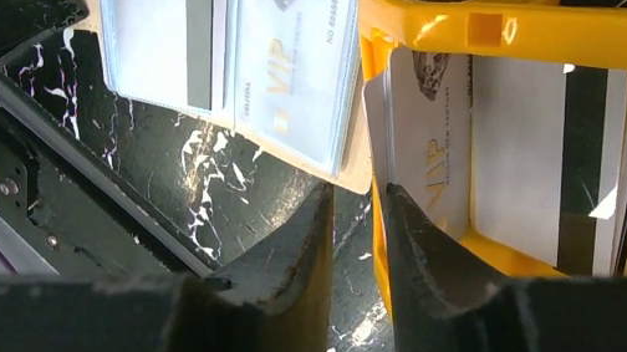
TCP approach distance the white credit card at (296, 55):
0.078 metres
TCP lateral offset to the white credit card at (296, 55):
0.028 metres left
